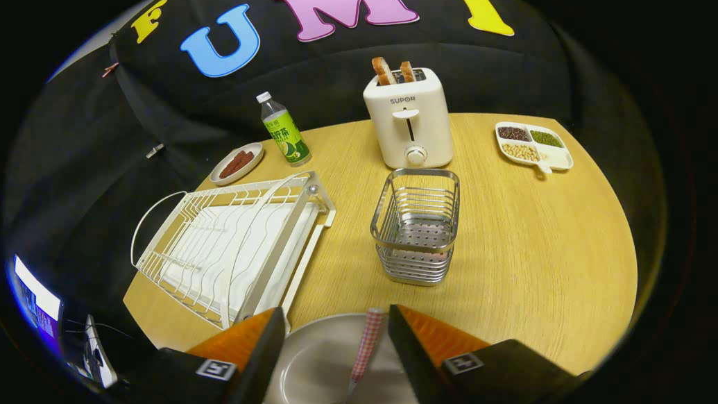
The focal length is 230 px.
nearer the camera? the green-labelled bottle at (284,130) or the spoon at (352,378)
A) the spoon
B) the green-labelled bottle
A
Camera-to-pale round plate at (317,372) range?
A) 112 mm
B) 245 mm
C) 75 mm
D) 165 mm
D
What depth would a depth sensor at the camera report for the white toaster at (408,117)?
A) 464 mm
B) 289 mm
B
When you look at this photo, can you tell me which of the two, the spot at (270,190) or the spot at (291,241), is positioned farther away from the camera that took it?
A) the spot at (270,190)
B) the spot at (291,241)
B
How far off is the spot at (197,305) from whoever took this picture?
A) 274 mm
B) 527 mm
A
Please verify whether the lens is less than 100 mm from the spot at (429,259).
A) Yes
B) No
B
